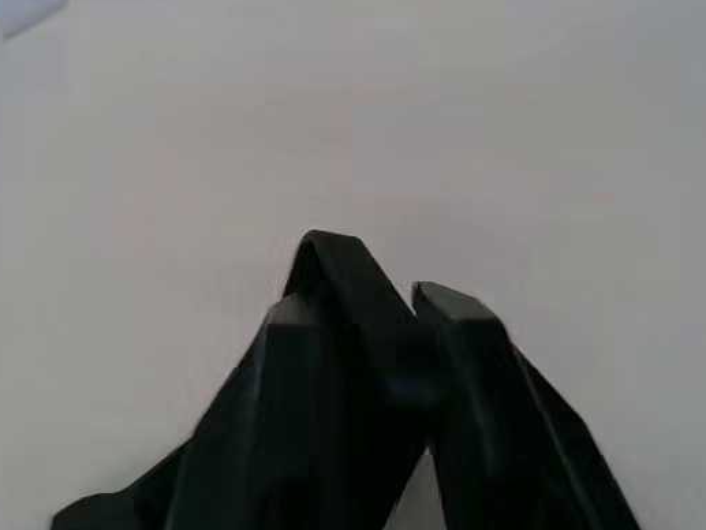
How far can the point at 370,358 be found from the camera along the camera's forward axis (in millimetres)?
69

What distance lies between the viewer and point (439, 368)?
0.229 feet

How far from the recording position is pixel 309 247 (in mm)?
107

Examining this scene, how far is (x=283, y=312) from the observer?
0.078 meters

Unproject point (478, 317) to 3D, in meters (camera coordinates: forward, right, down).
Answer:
(0.076, 0.018, 0.007)

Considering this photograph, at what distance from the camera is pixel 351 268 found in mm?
89

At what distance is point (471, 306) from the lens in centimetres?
8.3

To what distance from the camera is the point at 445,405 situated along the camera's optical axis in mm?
69

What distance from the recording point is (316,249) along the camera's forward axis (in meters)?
0.100

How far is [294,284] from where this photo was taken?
10.9cm

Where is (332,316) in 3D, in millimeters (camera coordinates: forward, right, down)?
(80, -3, 8)
